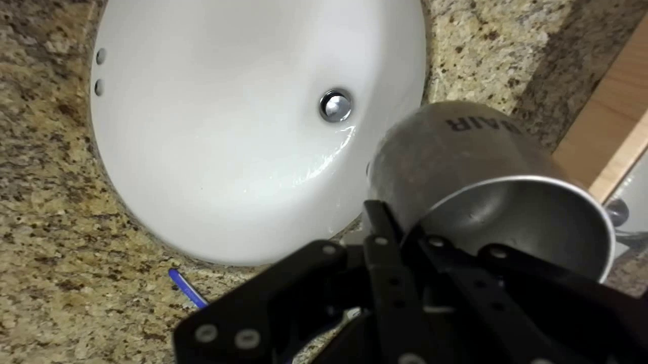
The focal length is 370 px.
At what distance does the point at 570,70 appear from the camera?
0.415 metres

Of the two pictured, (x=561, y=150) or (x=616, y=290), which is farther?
(x=561, y=150)

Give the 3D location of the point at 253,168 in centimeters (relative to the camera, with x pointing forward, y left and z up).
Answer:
(54.8, 10.4, 2.4)

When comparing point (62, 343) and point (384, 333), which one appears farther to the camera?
point (62, 343)

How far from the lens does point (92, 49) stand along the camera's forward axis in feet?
1.051

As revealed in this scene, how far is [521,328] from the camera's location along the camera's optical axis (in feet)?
0.255

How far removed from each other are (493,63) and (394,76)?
5.49 inches

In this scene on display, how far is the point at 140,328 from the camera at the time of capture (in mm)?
488

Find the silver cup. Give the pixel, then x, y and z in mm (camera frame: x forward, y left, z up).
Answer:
(450, 152), at (146, -50, 12)

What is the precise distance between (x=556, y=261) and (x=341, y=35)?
41.4 centimetres

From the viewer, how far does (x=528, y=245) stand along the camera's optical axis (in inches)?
6.99

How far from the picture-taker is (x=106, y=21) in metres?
0.313

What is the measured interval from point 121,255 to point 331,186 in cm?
29.8

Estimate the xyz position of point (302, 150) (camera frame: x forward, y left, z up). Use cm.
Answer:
(57.3, 3.3, 5.2)

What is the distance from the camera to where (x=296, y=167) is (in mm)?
581

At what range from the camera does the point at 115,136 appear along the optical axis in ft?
1.200

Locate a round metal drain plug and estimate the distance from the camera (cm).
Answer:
(337,106), 55.7 cm

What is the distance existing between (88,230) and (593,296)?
1.460 feet

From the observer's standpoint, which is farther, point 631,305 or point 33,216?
point 33,216
